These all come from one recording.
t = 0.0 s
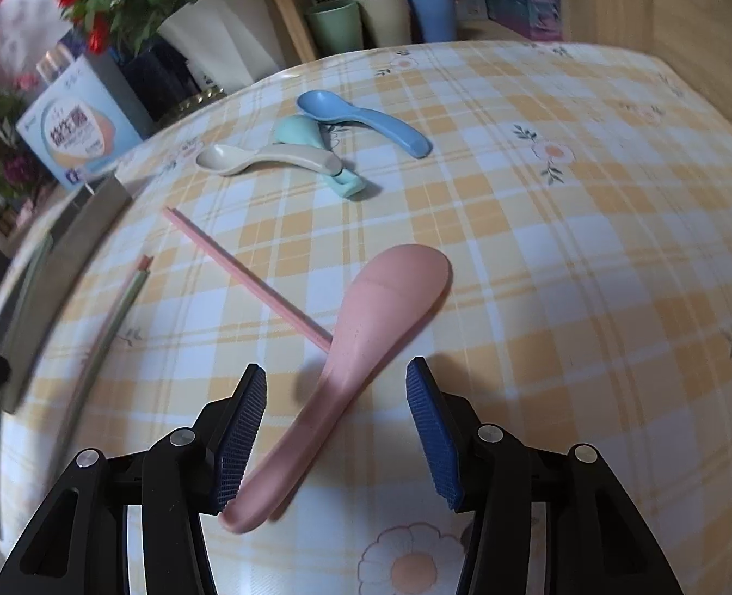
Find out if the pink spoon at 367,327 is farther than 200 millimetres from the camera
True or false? false
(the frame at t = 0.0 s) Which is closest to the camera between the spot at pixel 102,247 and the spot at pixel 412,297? the spot at pixel 412,297
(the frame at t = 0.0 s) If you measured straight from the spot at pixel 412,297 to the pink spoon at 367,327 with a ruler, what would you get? 23 millimetres
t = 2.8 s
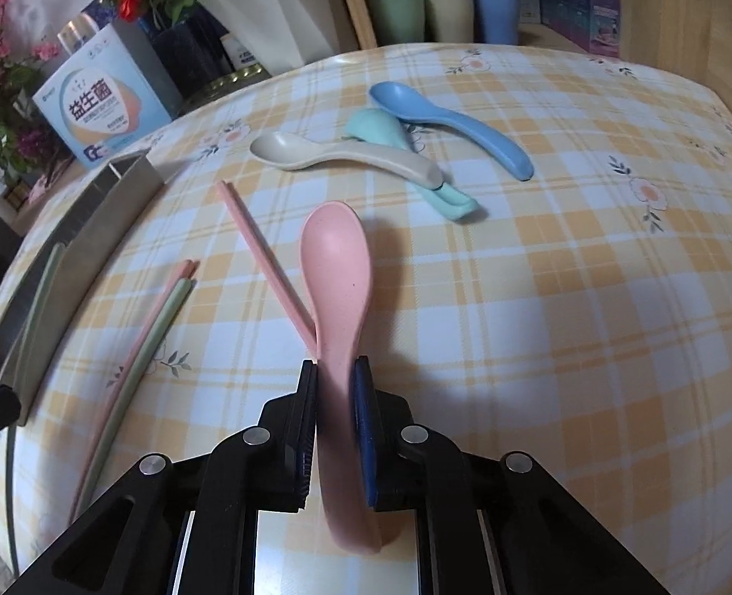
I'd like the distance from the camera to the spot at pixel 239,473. 63 millimetres
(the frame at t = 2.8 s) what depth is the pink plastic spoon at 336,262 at 142 millimetres
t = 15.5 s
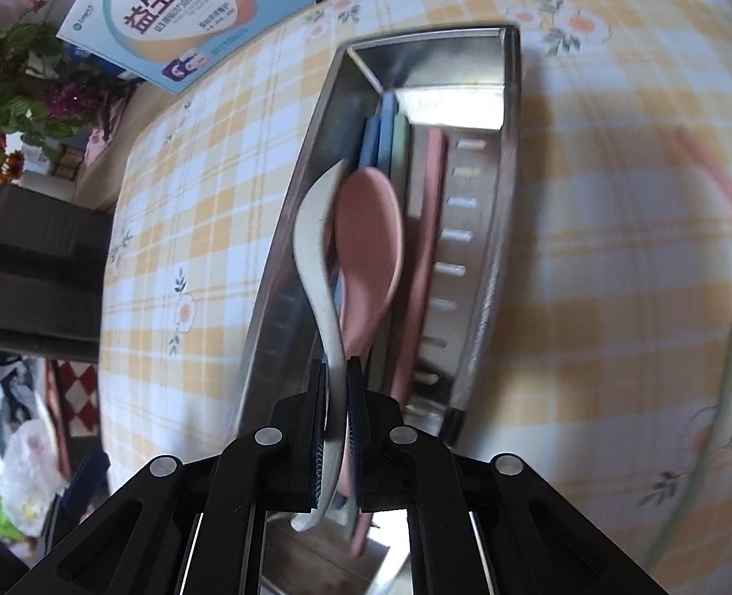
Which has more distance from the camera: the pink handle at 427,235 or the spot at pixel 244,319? the spot at pixel 244,319
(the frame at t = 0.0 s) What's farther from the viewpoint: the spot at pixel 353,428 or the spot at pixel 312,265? the spot at pixel 312,265
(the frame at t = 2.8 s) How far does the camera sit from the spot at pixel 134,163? 234 millimetres
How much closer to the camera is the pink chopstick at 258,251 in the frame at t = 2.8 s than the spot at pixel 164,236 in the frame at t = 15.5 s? 81 millimetres
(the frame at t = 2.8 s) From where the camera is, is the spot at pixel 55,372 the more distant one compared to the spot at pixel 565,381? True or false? true
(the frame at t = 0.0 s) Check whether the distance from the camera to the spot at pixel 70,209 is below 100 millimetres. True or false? false
